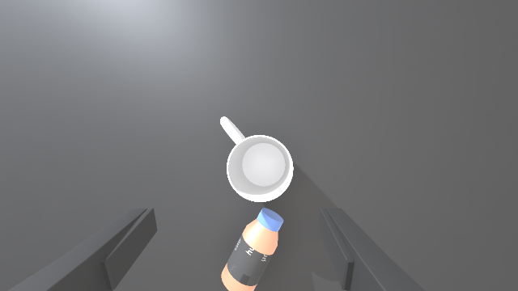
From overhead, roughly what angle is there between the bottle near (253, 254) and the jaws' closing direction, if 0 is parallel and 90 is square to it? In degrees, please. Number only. 62
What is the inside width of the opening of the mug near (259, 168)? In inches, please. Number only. 3
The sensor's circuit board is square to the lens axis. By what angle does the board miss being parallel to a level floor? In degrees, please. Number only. 6
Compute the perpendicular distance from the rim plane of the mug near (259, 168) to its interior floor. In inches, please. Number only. 2
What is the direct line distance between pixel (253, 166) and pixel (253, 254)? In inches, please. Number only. 4
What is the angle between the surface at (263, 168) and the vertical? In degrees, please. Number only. 90
